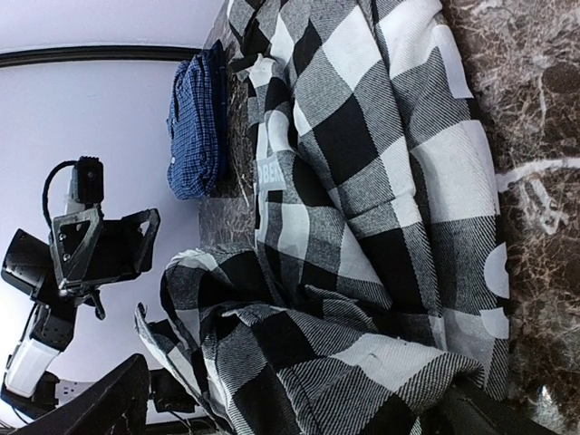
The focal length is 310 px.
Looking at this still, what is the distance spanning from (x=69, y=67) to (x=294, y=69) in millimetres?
717

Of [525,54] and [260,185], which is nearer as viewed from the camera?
[525,54]

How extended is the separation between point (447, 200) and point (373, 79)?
0.067 meters

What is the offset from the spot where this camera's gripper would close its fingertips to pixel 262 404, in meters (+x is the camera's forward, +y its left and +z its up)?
(0.011, 0.008, -0.020)

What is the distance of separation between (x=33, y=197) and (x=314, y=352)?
0.779m

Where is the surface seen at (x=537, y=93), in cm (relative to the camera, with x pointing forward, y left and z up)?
(7.8, -9.1, 4.4)

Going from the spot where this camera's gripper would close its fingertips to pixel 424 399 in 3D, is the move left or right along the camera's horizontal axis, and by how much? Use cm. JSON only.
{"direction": "right", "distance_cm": 4.0}

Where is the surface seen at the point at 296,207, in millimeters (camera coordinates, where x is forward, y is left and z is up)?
(189, -9, 6)

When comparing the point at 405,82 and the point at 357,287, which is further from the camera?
the point at 357,287

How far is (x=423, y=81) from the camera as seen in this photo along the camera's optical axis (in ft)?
0.365

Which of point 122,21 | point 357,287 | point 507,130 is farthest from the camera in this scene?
point 122,21

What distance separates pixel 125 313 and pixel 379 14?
779 mm

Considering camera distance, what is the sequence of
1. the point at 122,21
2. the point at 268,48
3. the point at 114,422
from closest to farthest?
the point at 114,422 < the point at 268,48 < the point at 122,21

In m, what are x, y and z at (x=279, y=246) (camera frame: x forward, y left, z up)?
(0.218, 0.002, -0.020)

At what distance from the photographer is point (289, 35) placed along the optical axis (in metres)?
0.231

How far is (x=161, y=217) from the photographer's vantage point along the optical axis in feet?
2.356

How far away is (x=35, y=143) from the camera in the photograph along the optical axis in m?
0.576

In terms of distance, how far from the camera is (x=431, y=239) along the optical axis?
11.6 cm

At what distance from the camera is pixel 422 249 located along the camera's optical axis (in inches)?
4.59

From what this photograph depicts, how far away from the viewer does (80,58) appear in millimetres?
597

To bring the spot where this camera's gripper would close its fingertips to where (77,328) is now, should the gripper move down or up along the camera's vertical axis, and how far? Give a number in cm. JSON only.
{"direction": "down", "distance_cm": 22.3}

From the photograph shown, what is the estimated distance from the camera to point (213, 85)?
1.411ft

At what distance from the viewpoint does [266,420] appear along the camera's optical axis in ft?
0.327

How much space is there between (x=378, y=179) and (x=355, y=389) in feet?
0.304

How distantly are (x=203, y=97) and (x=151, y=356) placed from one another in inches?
25.18

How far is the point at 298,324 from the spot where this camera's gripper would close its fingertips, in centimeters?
3.1

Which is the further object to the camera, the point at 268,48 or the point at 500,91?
the point at 268,48
